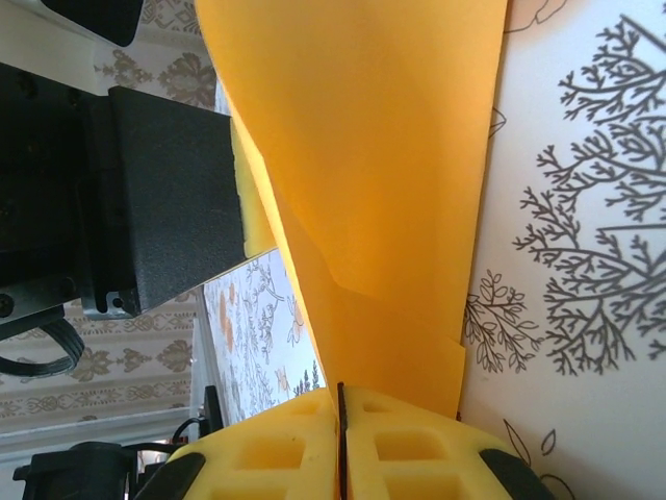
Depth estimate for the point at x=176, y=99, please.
0.492 meters
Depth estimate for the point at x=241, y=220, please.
0.104 meters
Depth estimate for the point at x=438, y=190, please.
0.079 meters
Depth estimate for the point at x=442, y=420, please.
0.072 meters
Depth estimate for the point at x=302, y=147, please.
0.084 meters
